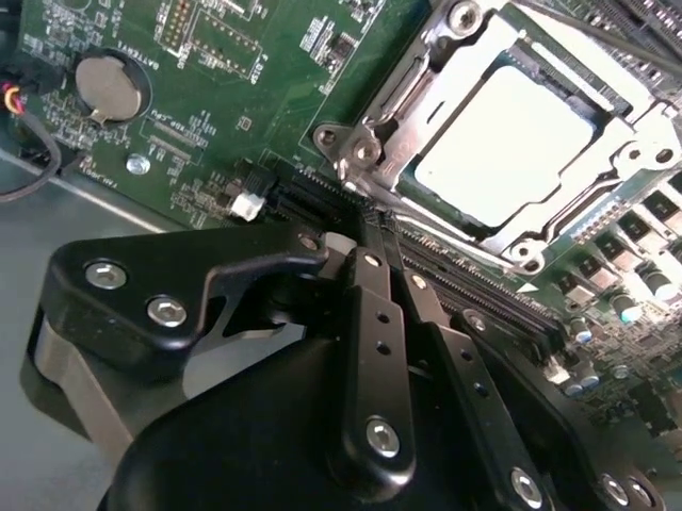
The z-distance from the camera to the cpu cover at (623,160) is 13 cm.
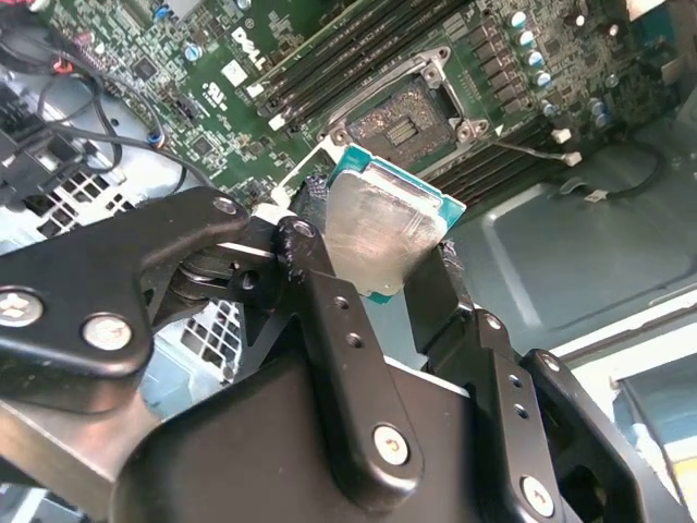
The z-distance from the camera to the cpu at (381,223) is 14 cm.
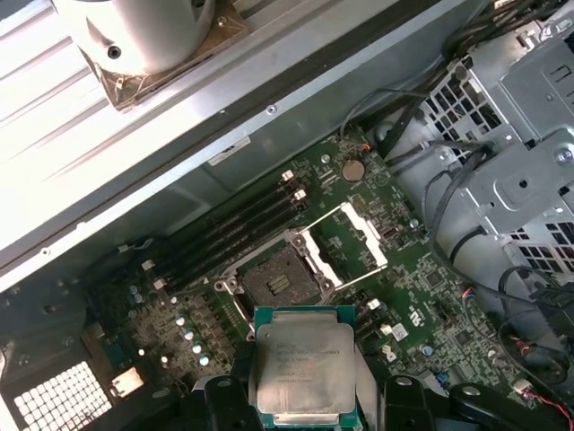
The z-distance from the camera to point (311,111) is 25 cm.
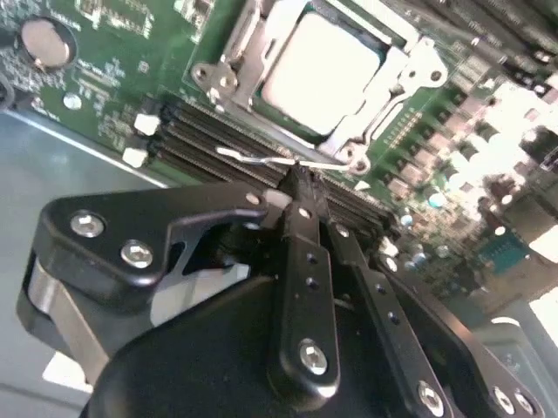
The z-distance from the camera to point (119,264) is 7 cm.
